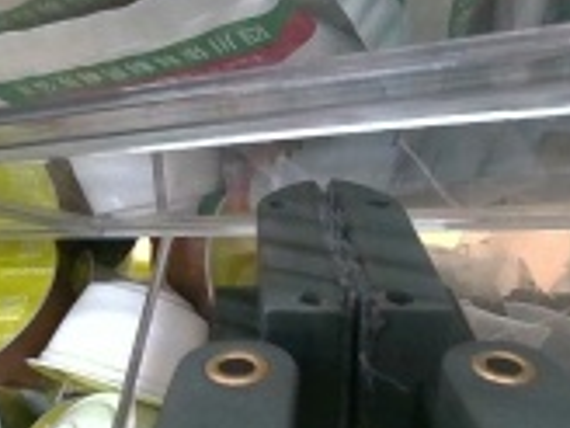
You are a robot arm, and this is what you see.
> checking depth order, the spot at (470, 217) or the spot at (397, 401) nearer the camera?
The spot at (397, 401)
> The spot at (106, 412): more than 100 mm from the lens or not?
Yes
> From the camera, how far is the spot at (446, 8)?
106 mm
